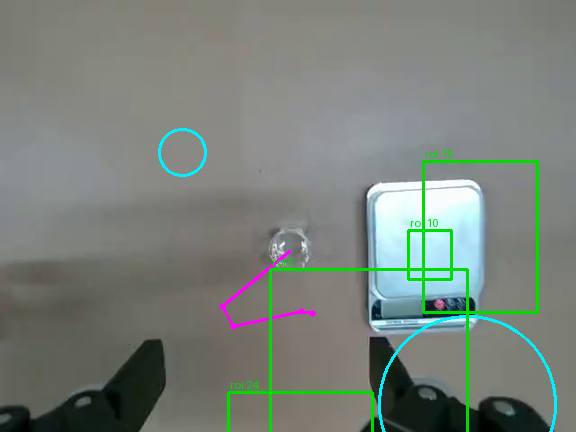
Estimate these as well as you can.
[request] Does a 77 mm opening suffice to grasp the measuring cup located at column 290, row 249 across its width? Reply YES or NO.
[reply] YES
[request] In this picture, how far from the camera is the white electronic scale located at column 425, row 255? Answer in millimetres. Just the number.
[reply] 442
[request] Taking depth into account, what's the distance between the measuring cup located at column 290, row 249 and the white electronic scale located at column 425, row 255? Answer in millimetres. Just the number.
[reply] 176
